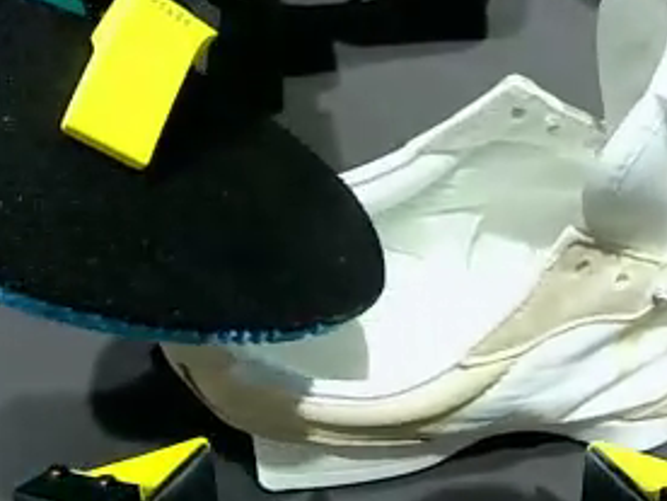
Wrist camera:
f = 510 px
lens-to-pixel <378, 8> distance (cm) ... 40.6
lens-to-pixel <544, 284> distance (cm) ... 11.5
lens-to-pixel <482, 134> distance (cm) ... 15.4
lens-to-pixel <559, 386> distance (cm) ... 13.6
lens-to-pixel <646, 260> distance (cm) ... 11.9
